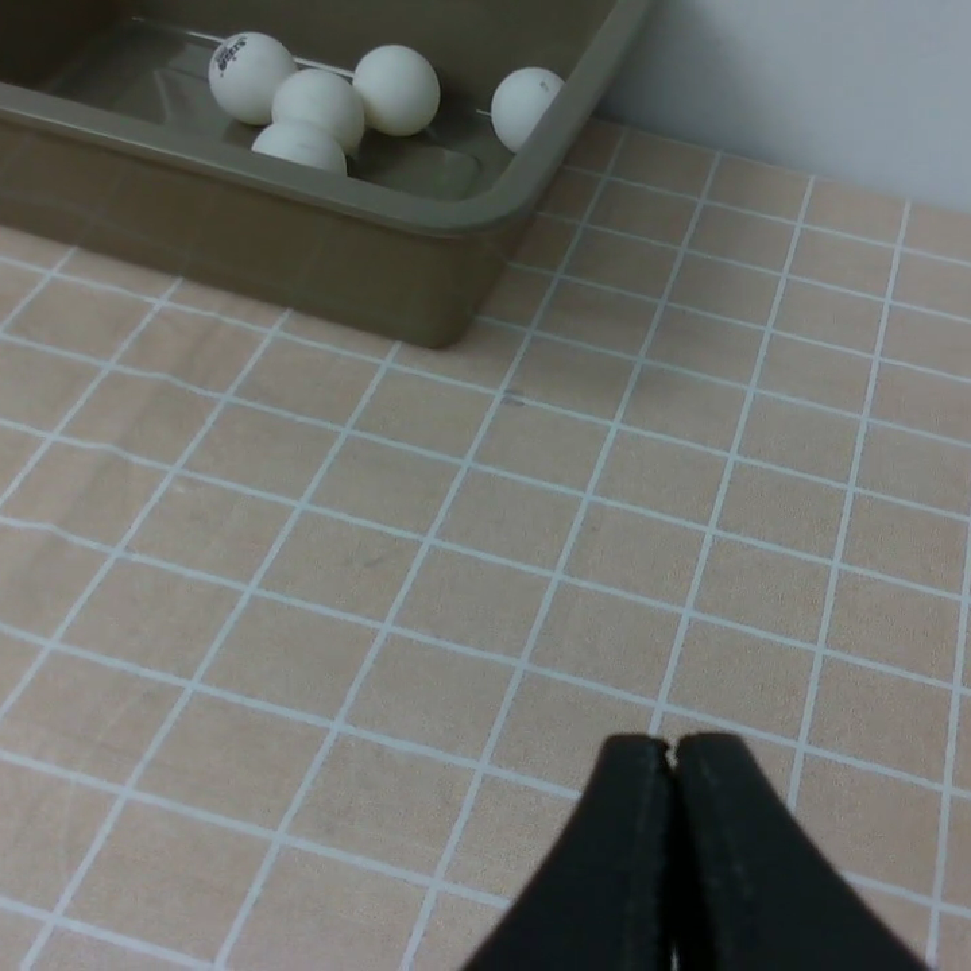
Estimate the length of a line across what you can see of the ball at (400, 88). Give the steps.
Real size ≈ 3.5 cm
Edges: (363, 102), (436, 76)
Size in pixels = √((436 − 363)² + (102 − 76)²) = 77 px
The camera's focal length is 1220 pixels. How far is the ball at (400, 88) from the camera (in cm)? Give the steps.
Distance from the camera = focal length × real size / size in pixels = 1220 × 3.5 / 77 = 55.5 cm
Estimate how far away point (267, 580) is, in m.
0.41
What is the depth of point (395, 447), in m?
0.46
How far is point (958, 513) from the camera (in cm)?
47.0
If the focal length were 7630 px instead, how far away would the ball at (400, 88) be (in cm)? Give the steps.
Distance from the camera = focal length × real size / size in pixels = 7630 × 3.5 / 77 = 346.8 cm
